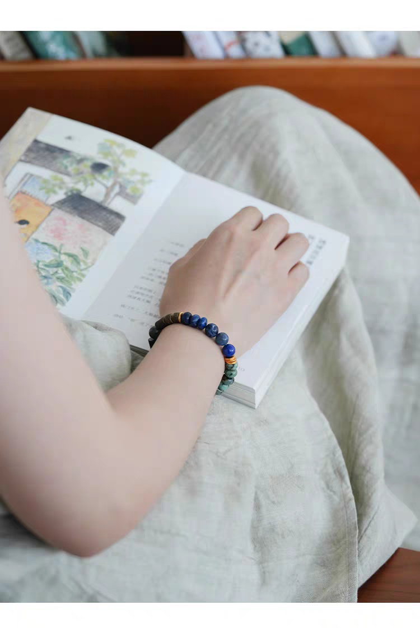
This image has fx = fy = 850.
Could you figure out which of the beaded bracelet and pixel [134, 472] is farther away?
[1] pixel [134, 472] [2] the beaded bracelet
[2]

Could you figure out which of pixel [401, 213] and pixel [208, 288] is farther away?
[1] pixel [401, 213] [2] pixel [208, 288]
[1]

Need depth of pixel [79, 517] from the camera.
[1] 19.8 inches [2] 13.3 inches [3] 9.0 inches [4] 29.3 inches
[1]

In the actual world, the beaded bracelet at [209, 333] is how far from pixel [134, 472]?
[1] 4.9 inches [2] 9.9 inches
[1]

Distance, pixel [401, 213] to pixel [208, 288]?
[1] 8.6 inches [2] 12.1 inches
[2]

